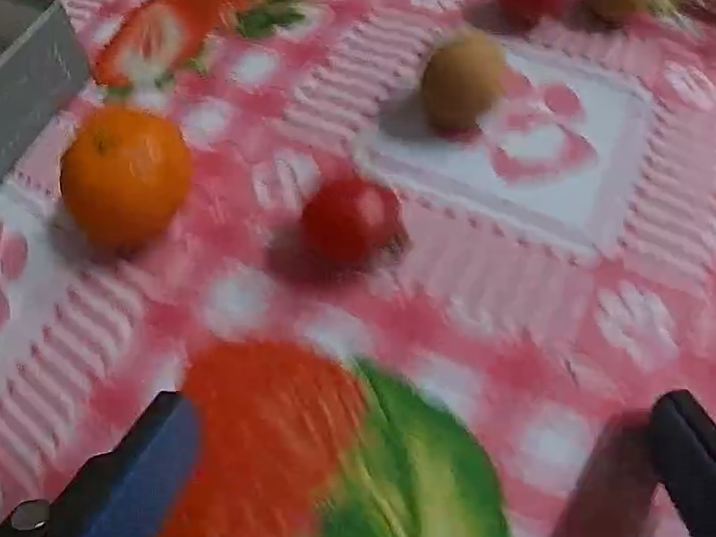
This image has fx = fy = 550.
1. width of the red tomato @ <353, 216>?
2.3 centimeters
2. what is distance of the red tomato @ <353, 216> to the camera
11.9 centimeters
